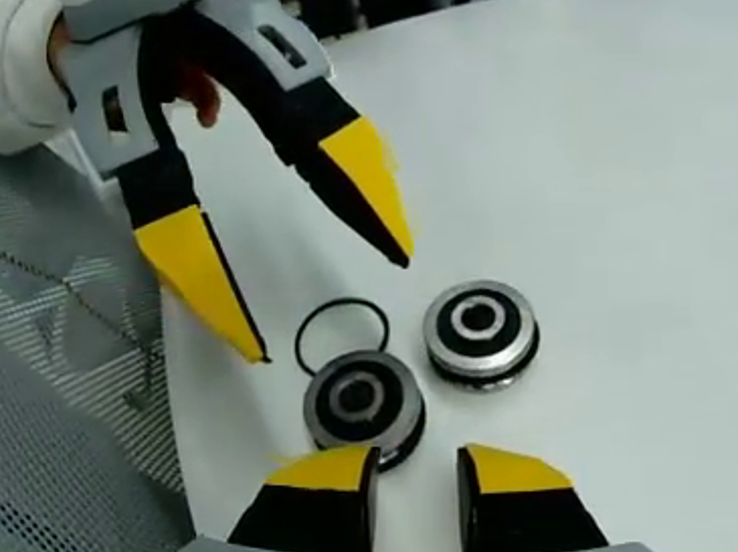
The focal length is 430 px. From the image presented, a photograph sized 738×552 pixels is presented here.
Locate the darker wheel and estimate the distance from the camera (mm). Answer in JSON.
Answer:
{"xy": [364, 405], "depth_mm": 142}

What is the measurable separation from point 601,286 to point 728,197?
11.5 cm

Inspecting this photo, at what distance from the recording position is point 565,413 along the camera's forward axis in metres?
0.138

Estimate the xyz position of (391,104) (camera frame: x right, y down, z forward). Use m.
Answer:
(0.017, -0.145, 0.342)

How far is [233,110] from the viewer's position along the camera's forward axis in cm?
42.7

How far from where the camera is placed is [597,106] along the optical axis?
0.273 meters

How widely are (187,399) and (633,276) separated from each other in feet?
0.700

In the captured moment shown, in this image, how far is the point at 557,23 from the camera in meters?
0.434

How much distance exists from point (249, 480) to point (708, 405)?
17.8 cm

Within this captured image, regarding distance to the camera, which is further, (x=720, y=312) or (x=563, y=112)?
(x=563, y=112)

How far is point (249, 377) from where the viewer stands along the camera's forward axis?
18.5 centimetres

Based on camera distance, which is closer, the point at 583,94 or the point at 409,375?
the point at 409,375

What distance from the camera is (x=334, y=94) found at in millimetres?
134

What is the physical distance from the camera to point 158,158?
11.6 cm

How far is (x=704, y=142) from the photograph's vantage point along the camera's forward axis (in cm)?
21.7

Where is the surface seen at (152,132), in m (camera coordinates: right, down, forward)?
(-0.069, -0.042, 0.116)

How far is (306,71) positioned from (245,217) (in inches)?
6.09

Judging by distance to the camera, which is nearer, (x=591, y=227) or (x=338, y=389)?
(x=338, y=389)
